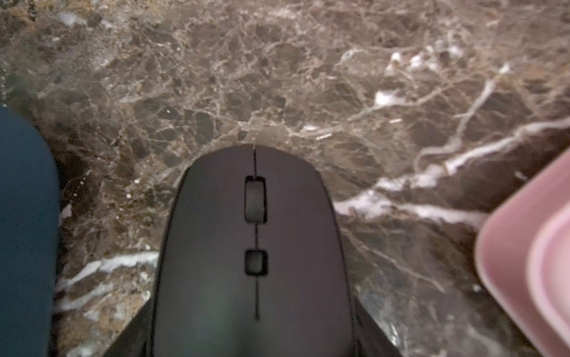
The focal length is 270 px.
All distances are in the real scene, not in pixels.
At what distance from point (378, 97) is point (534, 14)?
0.068 metres

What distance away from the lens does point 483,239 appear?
0.109 meters

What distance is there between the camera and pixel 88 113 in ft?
0.369

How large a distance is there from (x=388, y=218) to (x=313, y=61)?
67 millimetres

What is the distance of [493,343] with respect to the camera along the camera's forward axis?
0.114 metres

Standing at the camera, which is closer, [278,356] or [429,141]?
[278,356]

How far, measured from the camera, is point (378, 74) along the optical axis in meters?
0.116

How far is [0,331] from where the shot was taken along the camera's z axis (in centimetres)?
7.6

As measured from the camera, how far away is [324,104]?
11.5 centimetres

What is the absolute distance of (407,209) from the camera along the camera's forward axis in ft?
0.376

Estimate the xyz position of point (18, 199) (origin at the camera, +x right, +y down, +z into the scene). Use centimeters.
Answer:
(-9.1, 0.7, 8.0)

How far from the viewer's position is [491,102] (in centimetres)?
11.7

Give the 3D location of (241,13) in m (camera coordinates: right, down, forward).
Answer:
(-0.020, -0.070, 0.116)

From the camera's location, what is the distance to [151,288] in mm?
110

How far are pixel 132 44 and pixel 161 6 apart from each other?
0.021 meters

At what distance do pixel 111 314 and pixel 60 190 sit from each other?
0.057 m

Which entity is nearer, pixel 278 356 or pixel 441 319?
pixel 278 356

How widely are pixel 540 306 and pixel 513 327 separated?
3.2cm

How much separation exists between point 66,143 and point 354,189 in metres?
0.131

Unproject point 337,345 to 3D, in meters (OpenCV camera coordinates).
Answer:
(0.012, 0.039, 0.073)
